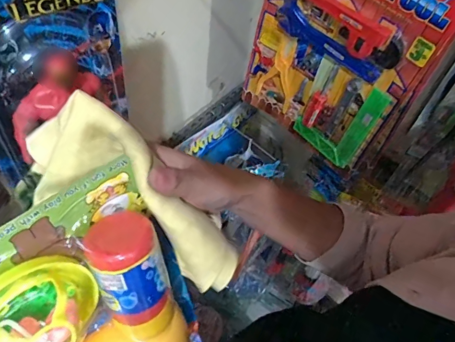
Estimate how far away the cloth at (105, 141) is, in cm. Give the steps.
Opposite edges: (25, 141), (235, 250)
Actual size ~ 16.8 cm
Size in pixels = sqrt((235 - 25)**2 + (250 - 141)**2) = 237 px
Focal length ~ 380 px
Distance from the camera = focal length * actual size / size in pixels = 380 * 16.8 / 237 = 26.9 cm
